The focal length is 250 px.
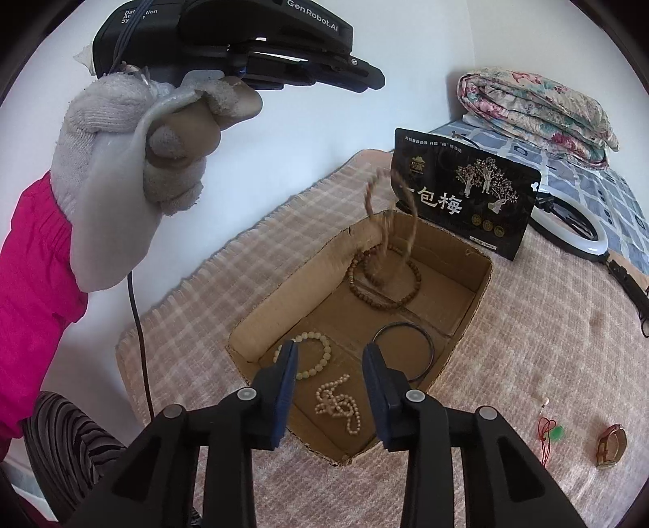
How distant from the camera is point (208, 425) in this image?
0.064 meters

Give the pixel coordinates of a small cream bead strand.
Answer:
[338, 401]

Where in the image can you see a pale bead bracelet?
(312, 353)

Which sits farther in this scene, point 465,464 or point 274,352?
point 274,352

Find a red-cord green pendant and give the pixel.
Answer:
(551,435)

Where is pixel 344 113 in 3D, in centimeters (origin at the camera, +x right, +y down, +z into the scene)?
(4.1, -39.7, 49.1)

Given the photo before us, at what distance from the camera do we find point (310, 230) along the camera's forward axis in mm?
423

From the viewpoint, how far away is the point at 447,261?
291 mm

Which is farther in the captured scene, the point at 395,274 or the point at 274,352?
the point at 395,274

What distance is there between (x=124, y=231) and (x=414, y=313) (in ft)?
0.921

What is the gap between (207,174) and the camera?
0.361 m

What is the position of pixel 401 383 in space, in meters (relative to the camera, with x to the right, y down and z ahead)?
(0.027, 0.037, 0.083)

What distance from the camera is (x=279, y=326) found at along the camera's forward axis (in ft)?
0.924

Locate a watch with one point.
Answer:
[611, 446]

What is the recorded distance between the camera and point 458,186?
31.3cm

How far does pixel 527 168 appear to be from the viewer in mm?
213

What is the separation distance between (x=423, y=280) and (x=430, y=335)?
78 mm

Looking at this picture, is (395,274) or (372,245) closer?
(395,274)

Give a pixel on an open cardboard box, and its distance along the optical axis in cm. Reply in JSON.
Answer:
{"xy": [474, 284], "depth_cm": 26.8}

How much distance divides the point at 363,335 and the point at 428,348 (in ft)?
0.247

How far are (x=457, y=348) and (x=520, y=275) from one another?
165 mm

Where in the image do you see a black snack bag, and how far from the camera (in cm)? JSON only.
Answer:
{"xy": [466, 199], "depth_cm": 31.5}

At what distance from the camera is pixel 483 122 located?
2.417 feet
